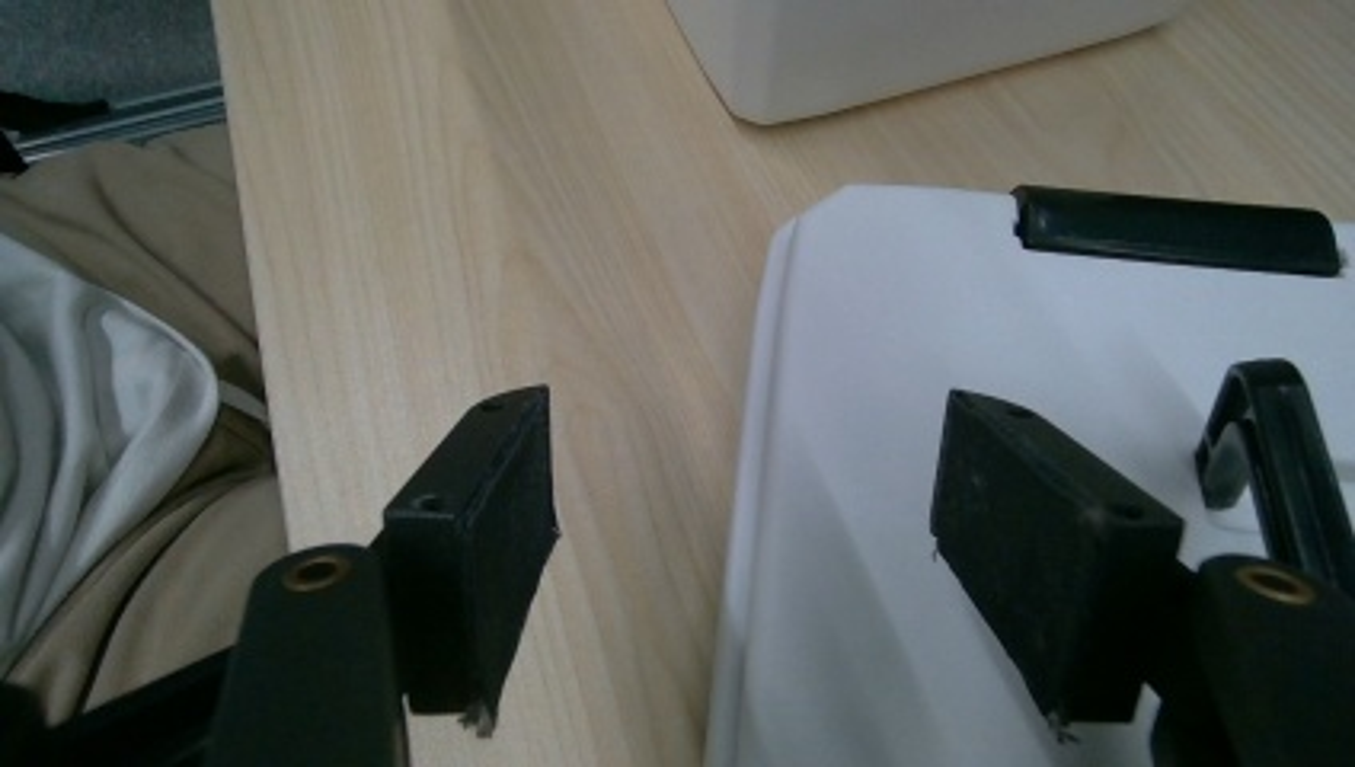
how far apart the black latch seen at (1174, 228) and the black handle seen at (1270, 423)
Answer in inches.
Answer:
3.5 in
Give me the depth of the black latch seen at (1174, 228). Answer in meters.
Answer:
0.156 m
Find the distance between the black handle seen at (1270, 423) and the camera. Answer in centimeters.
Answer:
8.8 cm
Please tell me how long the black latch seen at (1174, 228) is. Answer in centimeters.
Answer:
6.8 cm
